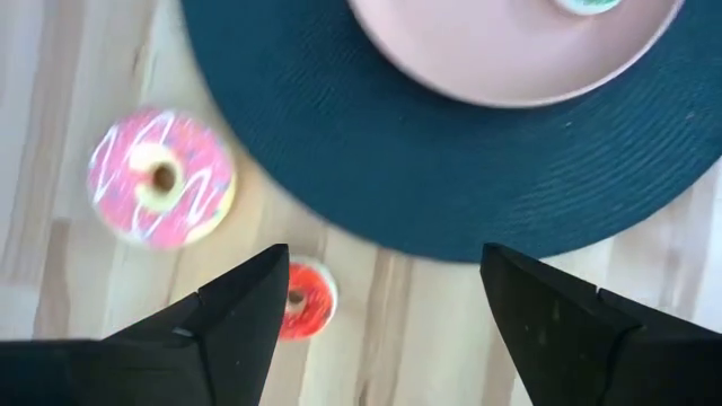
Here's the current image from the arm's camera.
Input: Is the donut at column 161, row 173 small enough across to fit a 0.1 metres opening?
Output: yep
